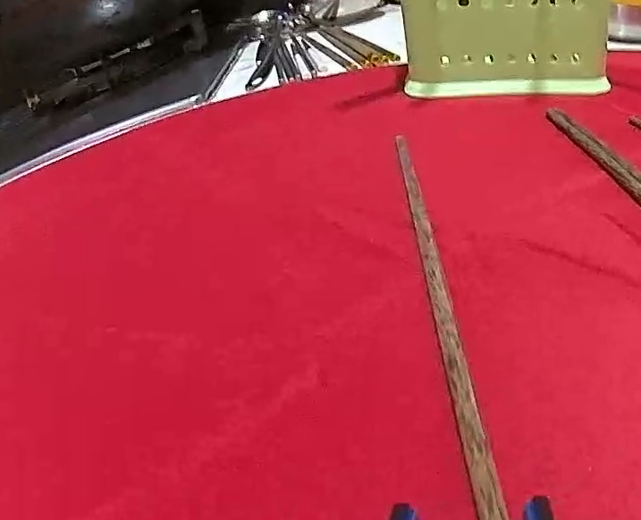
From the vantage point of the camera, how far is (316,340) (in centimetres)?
18.3

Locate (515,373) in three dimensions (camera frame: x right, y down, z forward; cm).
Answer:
(5.7, 3.3, 15.1)

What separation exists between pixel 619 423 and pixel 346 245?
5.11 inches

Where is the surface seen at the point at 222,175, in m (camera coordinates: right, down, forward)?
(-0.058, -0.050, 0.316)

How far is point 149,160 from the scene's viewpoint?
37.5 centimetres

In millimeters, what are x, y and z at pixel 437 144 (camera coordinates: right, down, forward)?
(60, -64, 290)

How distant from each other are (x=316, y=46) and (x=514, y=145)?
356 mm

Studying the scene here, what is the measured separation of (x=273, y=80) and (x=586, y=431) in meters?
0.435

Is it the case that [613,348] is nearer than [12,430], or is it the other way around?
[613,348]

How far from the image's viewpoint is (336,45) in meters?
0.558

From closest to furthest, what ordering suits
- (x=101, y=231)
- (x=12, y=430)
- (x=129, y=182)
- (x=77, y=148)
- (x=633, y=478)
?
(x=633, y=478) < (x=12, y=430) < (x=101, y=231) < (x=129, y=182) < (x=77, y=148)

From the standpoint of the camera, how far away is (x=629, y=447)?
12.1 cm

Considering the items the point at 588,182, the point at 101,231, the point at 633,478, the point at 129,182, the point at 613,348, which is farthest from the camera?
the point at 129,182

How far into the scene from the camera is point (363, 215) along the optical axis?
24.3cm

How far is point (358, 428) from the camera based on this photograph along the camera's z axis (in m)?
0.149

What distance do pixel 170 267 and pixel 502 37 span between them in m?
0.243

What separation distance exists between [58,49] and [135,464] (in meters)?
0.520

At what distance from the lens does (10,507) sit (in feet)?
0.519

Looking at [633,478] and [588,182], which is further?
[588,182]

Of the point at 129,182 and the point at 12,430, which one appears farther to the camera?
the point at 129,182

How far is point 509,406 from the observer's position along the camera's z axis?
0.467 ft

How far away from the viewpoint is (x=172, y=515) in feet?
0.461

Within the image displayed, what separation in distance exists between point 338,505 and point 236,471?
3.4 cm
